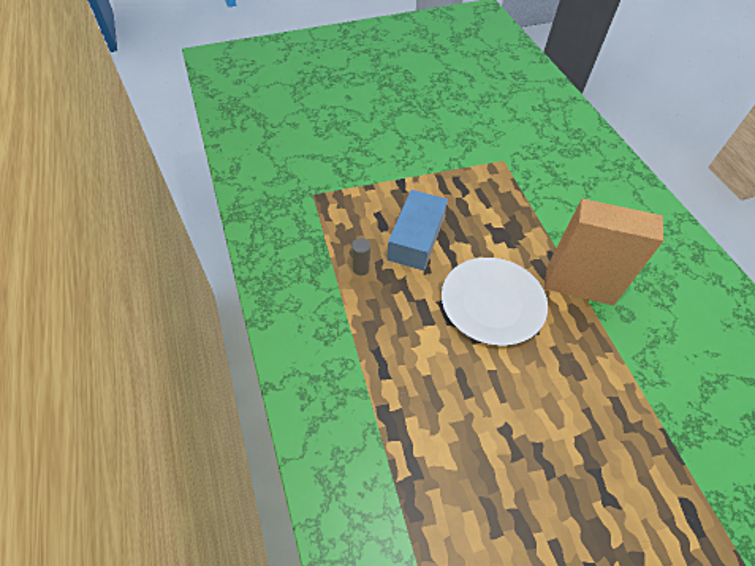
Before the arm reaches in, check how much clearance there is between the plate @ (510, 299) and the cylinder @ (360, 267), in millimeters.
117
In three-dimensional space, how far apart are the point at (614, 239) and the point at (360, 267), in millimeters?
355
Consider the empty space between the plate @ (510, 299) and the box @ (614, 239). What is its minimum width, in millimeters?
10
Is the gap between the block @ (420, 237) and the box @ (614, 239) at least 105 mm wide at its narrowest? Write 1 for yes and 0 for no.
1
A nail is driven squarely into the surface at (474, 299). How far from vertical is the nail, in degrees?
0
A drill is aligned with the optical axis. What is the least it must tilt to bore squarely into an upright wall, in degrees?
54
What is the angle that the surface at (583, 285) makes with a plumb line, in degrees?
0
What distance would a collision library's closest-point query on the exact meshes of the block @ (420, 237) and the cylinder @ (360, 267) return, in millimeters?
31
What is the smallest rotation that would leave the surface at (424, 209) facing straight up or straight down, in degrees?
0
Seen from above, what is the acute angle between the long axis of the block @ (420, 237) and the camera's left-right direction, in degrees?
71
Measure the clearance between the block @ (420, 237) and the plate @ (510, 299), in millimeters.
38
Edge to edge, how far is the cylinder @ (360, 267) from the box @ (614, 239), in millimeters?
271
